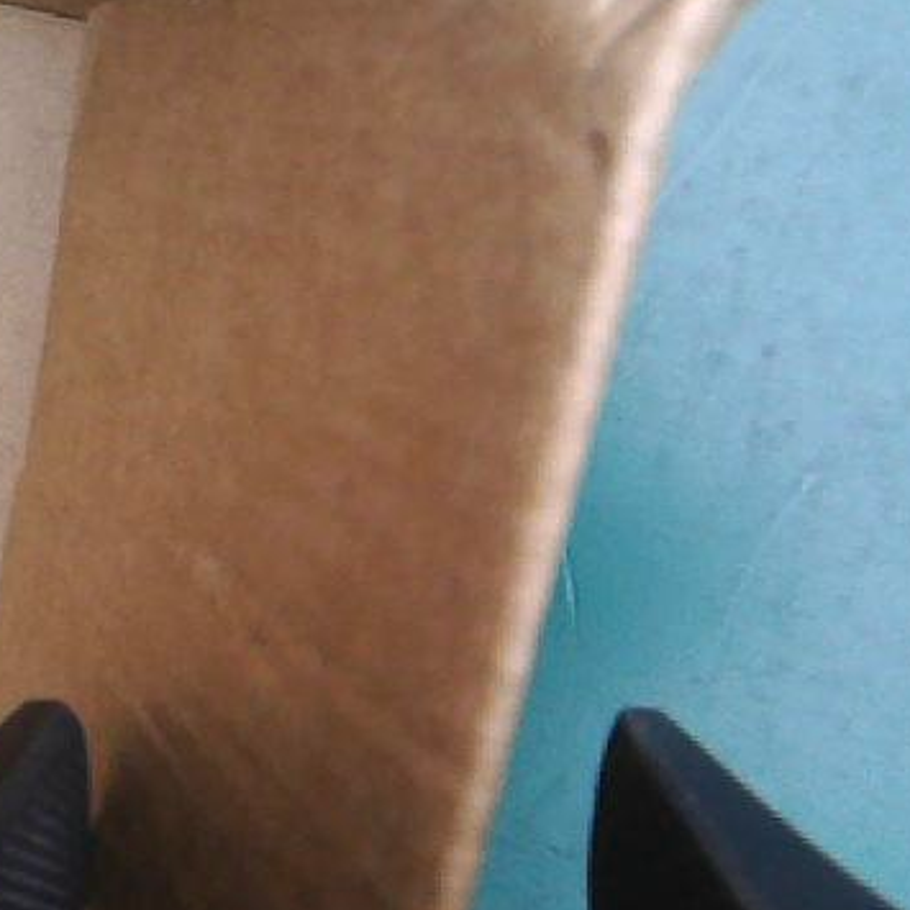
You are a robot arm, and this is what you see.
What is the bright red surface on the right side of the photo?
The surface on the right is blue, not red, and has light scuffs and small dark marks on it.

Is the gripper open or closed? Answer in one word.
Open

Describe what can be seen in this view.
A brown, cardboard-like panel with a pale edge runs up through the picture, with a strip of a whitish surface at the far left. To its right is a scuffed blue surface. Two dark gripper fingers reach in from the bottom.

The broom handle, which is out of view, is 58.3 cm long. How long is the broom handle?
The broom handle is 58.3 cm long.

